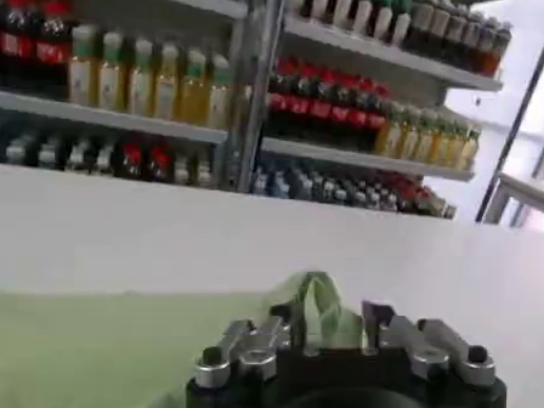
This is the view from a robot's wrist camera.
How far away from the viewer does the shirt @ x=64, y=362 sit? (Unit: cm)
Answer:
24.3 cm
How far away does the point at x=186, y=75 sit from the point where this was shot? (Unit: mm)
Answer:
1196 mm
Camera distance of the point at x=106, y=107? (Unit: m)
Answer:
1.155 m
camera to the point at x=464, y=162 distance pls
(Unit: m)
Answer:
1.521 m
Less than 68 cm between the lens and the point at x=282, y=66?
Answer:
no
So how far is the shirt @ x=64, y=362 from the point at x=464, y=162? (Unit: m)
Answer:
1.573 m
